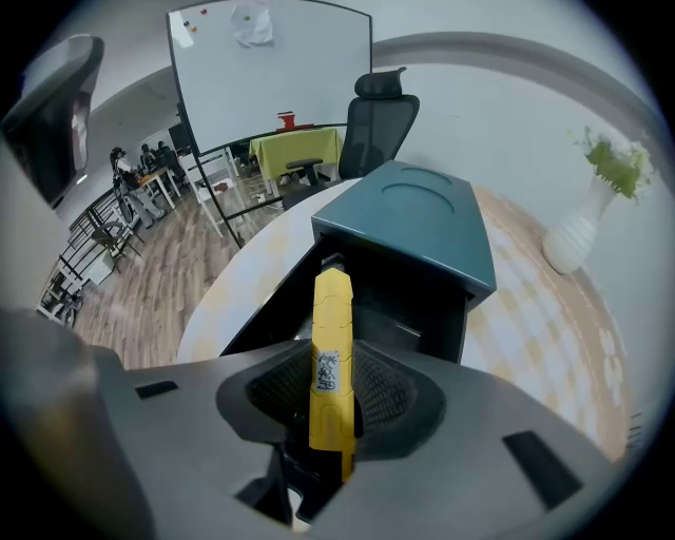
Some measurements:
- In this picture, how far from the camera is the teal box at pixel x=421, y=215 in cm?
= 13.2
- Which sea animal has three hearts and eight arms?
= An octopus
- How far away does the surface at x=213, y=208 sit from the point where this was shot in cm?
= 197.7
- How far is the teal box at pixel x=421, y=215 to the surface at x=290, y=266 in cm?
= 15.3
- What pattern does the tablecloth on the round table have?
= It has a pale yellow and white checked pattern.
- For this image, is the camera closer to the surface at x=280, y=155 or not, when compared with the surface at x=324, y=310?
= Nope.
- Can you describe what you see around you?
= My gripper is holding a yellow object over an open black drawer in a teal box on a round table. A white vase of flowers stands on the table to the right, and a black office chair and a whiteboard are behind it. Farther back on the left, there are people and furniture on a wood-look floor.
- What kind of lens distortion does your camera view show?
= Strong fisheye curvature with dark corners
